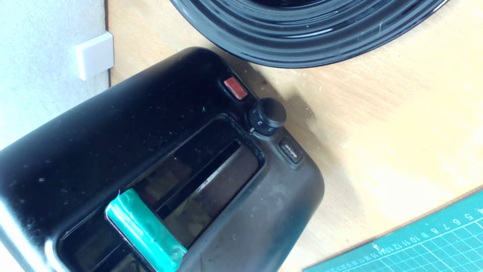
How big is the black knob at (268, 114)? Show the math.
Actual size: about 3.8 cm
Edge pixels: (255, 130), (279, 102)
Apparent size = sqrt((279 - 255)^2 + (130 - 102)^2) = 37 px
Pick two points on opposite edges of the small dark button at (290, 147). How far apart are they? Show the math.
Actual size: about 2.9 cm
Edge pixels: (282, 139), (301, 158)
Apparent size = sqrt((301 - 282)^2 + (158 - 139)^2) = 27 px
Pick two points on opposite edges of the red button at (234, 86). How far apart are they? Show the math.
Actual size: about 2.5 cm
Edge pixels: (228, 79), (243, 97)
Apparent size = sqrt((243 - 228)^2 + (97 - 79)^2) = 23 px
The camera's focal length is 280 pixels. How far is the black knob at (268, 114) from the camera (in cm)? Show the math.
Distance = focal length * actual size / apparent size = 280 * 3.8 / 37 = 28.8 cm
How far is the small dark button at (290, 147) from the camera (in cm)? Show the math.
Distance = focal length * actual size / apparent size = 280 * 2.9 / 27 = 30.1 cm
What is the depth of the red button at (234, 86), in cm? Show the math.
Distance = focal length * actual size / apparent size = 280 * 2.5 / 23 = 30.4 cm
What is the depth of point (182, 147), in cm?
23.0
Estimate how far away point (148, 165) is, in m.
0.208
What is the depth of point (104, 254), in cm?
17.2
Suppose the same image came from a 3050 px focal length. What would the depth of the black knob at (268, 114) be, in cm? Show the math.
Distance = focal length * actual size / apparent size = 3050 * 3.8 / 37 = 313.2 cm
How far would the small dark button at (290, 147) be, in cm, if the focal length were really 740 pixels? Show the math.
Distance = focal length * actual size / apparent size = 740 * 2.9 / 27 = 79.5 cm
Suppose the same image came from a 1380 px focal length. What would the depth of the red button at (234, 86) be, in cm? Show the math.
Distance = focal length * actual size / apparent size = 1380 * 2.5 / 23 = 150.0 cm
